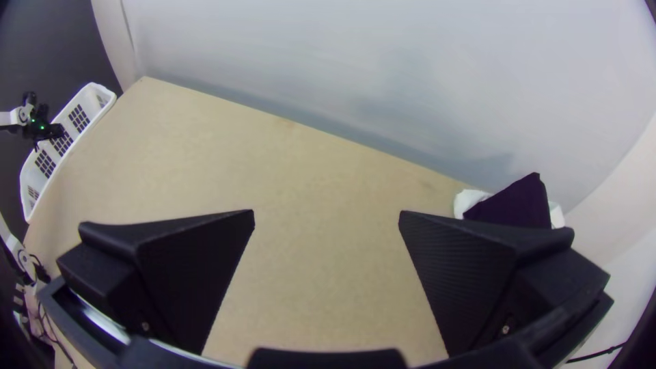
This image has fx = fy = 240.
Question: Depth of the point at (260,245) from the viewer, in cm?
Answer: 32.2 centimeters

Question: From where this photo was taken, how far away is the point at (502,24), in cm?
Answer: 27.9 centimeters

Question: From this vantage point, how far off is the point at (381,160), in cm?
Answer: 44.2 centimeters

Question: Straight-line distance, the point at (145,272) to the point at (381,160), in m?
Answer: 0.430 meters

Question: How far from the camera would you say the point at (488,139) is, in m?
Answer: 0.461 meters

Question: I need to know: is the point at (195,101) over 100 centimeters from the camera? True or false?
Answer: false

